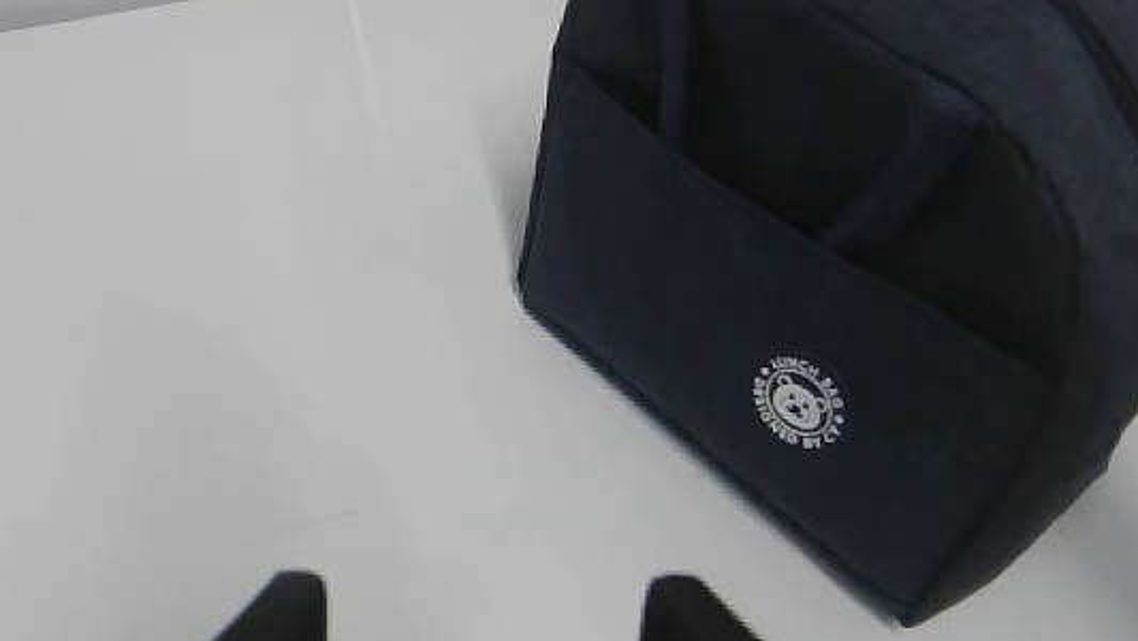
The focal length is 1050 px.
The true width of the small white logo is 3.2 cm.
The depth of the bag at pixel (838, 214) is 31.4 cm.
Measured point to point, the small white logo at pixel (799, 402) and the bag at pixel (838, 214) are 7.0 cm apart.
